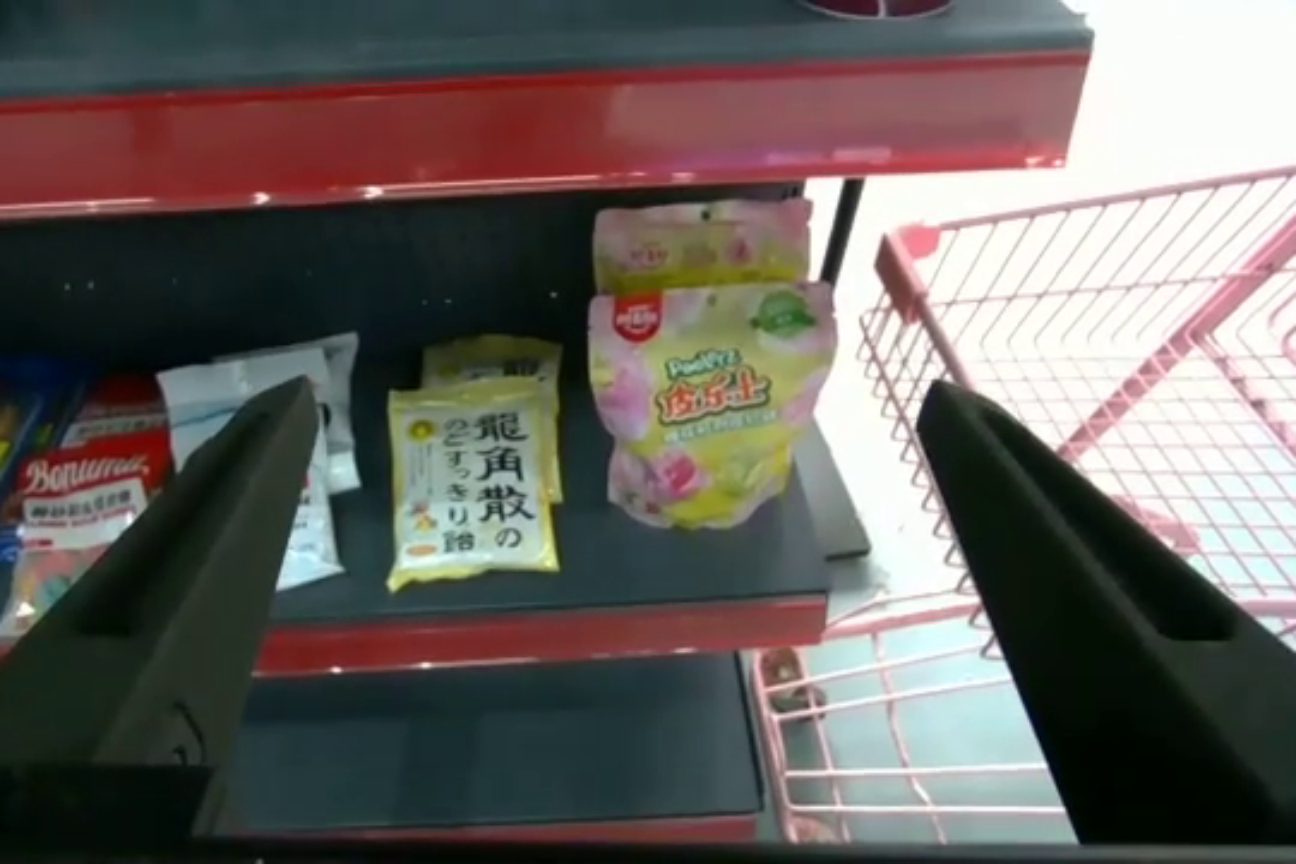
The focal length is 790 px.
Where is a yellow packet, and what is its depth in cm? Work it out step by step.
Position in the image: (469, 428)
Edge pixels: (395, 489), (541, 476)
Apparent span = √((541 − 395)² + (489 − 476)²) = 147 px
True span ≈ 12.1 cm
Distance from the camera = focal length × true span / apparent span = 790 × 12.1 / 147 = 65.0 cm
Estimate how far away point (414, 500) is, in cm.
63.9
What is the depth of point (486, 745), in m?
0.947
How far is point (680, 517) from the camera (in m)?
0.638
